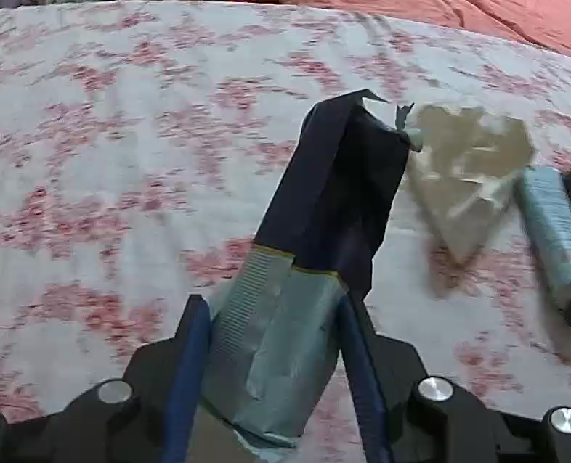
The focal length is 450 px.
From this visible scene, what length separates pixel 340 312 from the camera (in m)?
0.107

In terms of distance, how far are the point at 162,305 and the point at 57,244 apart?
0.202 ft

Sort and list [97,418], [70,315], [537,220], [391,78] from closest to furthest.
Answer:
[97,418], [70,315], [537,220], [391,78]

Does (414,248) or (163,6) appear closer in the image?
(414,248)

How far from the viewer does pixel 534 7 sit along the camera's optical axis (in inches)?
51.34

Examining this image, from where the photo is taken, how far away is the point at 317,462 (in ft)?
0.466

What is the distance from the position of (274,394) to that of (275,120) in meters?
0.191

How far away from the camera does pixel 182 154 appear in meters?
0.234

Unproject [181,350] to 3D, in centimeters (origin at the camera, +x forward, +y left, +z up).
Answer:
(9.0, 2.2, -2.5)

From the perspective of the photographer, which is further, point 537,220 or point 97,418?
point 537,220

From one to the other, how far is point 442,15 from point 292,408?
3.973ft

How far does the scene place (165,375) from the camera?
0.268ft

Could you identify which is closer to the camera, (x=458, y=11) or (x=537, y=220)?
(x=537, y=220)

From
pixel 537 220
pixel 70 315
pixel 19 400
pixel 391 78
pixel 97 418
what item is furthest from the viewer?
pixel 391 78

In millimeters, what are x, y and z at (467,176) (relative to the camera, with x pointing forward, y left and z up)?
(196, -85, 25)

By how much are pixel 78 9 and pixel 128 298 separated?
1.074 ft

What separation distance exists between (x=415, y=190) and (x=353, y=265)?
13.4 cm

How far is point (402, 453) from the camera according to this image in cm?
6.7

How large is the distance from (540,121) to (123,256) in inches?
11.98

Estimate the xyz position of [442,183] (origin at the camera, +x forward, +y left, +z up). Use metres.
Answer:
(0.211, -0.078, 0.023)

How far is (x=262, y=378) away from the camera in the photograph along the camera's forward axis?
10.0cm

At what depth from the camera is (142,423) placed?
0.071 metres

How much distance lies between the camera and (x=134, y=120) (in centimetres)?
24.9
